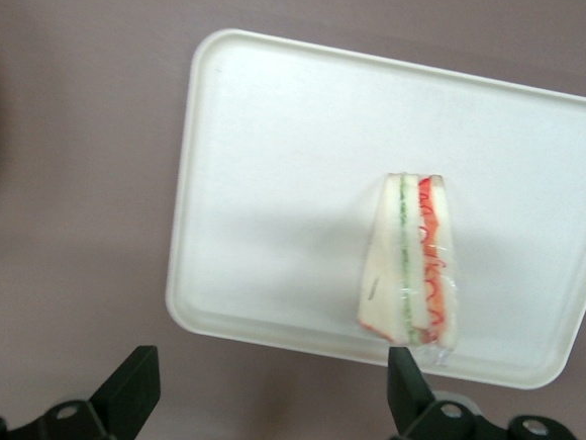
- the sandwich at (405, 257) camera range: 29 centimeters
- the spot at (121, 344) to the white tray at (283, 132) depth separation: 5 centimeters
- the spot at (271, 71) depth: 33 centimeters
